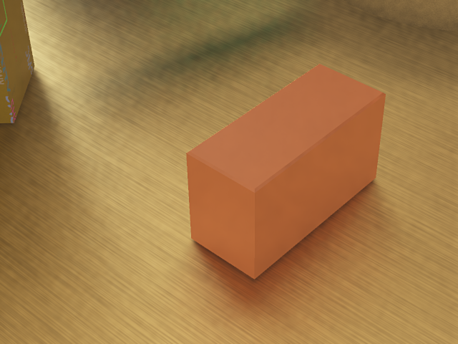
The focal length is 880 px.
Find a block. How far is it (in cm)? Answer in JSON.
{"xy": [283, 168], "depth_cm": 36.6}
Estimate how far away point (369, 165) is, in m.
0.428
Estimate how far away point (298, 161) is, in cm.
37.2
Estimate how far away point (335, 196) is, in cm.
41.4
